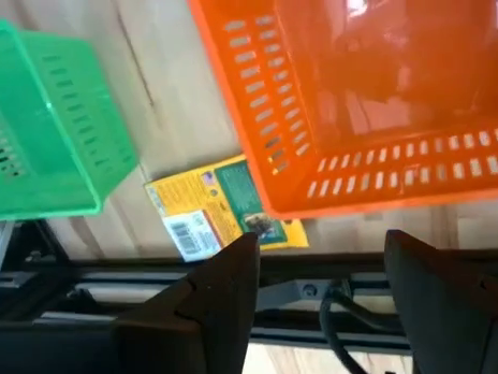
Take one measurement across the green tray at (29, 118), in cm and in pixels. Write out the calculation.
Actual span ≈ 12.2 cm
Edge pixels: (46, 33), (46, 217)
Span in the image = 217 - 33 = 184 px
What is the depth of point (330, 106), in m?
0.198
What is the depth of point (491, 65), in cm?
16.4
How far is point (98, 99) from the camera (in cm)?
23.1
